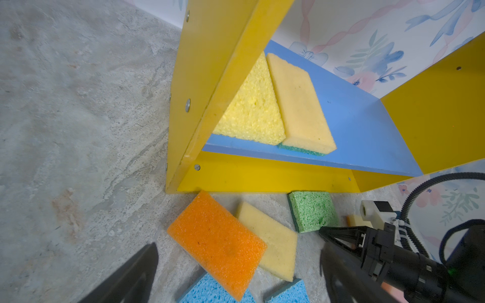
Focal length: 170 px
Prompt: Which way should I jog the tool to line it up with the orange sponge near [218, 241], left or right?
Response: Left.

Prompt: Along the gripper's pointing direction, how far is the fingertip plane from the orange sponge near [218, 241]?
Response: About 88mm.

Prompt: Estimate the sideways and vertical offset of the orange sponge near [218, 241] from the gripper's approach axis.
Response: Left: 24mm / down: 102mm.

